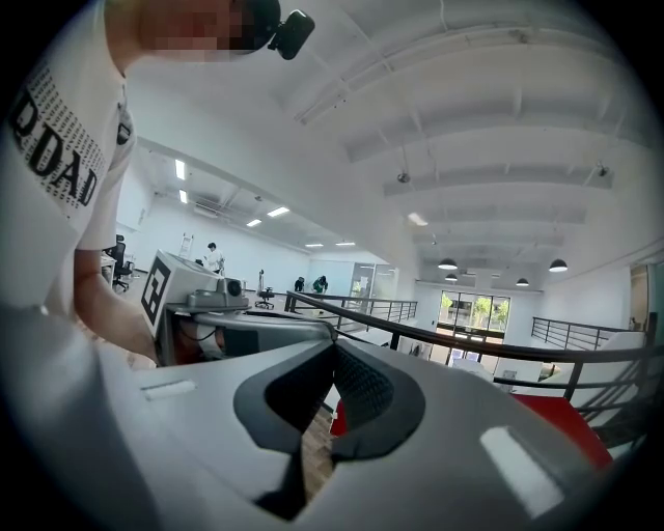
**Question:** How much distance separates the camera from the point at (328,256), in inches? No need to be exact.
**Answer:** 288 in

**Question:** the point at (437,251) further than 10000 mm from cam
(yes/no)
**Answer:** no

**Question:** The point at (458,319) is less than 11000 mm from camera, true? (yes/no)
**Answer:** yes

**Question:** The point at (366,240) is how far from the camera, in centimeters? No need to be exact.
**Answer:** 361 cm

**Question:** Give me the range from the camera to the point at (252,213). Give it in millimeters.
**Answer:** 6275 mm

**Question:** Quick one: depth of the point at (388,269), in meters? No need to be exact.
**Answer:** 6.19 m

